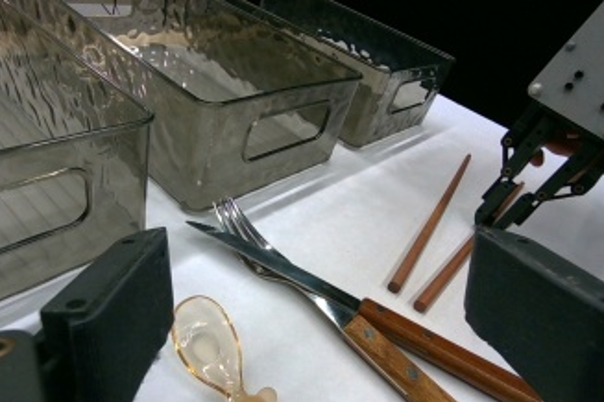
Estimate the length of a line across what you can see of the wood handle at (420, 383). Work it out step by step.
Actual span ≈ 1.4 cm
Opposite edges: (408, 398), (428, 376)
Span in pixels = sqrt((428 - 408)^2 + (398 - 376)^2) = 30 px
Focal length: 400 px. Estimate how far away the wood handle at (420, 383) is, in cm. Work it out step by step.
Depth = focal length * actual span / span in pixels = 400 * 1.4 / 30 = 18.7 cm
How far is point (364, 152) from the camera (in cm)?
37.7
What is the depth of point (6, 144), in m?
0.256
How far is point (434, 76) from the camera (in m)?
0.403
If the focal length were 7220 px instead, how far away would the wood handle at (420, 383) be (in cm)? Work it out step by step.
Depth = focal length * actual span / span in pixels = 7220 * 1.4 / 30 = 336.9 cm
